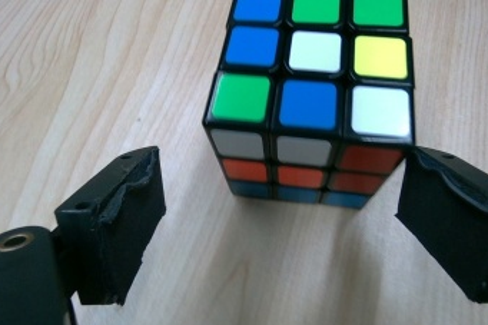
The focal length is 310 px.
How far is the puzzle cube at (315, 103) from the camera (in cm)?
8.1
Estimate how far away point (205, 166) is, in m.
0.141
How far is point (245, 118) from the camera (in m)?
0.079
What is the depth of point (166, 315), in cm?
11.6
